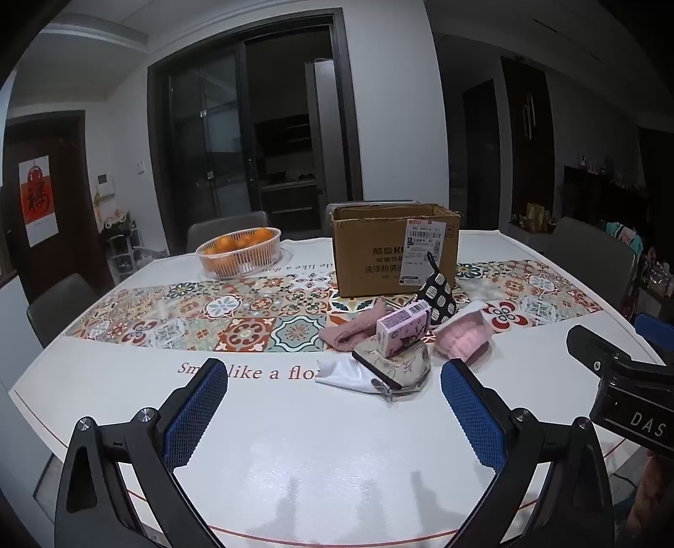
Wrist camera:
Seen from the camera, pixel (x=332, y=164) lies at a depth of 5.4 feet.
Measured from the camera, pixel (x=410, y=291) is 1.6 feet away.
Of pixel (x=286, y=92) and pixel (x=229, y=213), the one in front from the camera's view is pixel (x=229, y=213).
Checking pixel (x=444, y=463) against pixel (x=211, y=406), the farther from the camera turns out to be pixel (x=444, y=463).
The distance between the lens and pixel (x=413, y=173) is 4.9 feet.
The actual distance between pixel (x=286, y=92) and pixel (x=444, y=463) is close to 13.1 feet.
